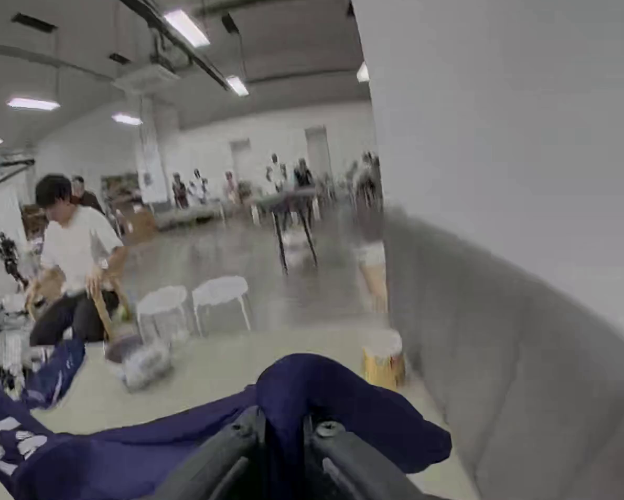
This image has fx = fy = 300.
Give me the depth of the surface at 402,267. Round it.
Answer:
0.8 meters.
Checking: how far is the surface at 181,134 from the surface at 326,55? Round it.
Answer:
4.2 meters.
Depth-wise, the surface at 364,461 or the surface at 363,197: which comes first?
Answer:
The surface at 364,461.
